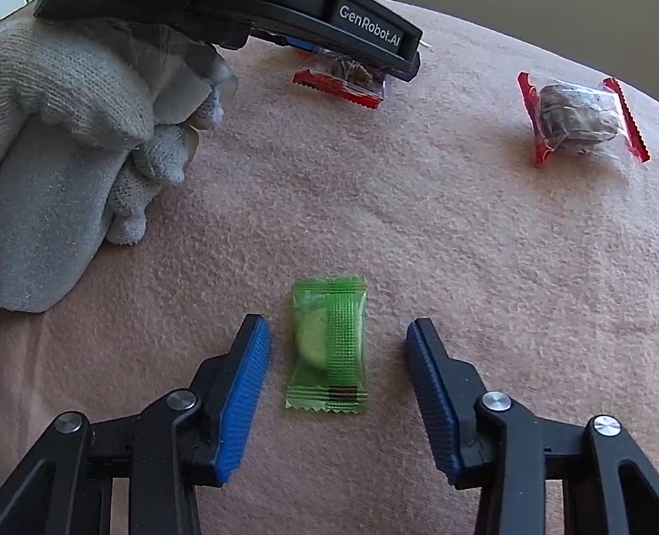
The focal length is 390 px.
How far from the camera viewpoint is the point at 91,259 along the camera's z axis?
0.140 m

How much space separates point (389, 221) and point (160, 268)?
0.092 meters

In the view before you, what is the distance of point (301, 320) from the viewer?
4.91 inches

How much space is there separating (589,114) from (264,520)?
0.218 metres

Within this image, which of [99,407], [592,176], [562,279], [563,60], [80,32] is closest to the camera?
[80,32]

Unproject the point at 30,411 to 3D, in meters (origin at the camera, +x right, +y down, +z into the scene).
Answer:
(-0.111, 0.057, 0.105)

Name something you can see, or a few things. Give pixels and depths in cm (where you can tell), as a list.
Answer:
- clear pack [341,80]
- small green candy packet [331,345]: 12.0 cm

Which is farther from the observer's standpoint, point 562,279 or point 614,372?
point 562,279

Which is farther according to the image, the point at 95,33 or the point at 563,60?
the point at 563,60

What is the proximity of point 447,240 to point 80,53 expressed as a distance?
13.9 cm

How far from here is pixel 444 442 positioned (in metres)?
0.073

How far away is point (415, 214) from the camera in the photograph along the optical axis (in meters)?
0.154

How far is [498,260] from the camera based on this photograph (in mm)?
142

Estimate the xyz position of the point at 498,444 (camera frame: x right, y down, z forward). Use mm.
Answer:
(32, 35, 65)

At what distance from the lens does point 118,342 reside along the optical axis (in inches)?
4.83

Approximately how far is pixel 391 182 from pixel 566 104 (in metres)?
0.101

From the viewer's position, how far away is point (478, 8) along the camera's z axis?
545 millimetres

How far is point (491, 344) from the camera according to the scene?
0.123 m
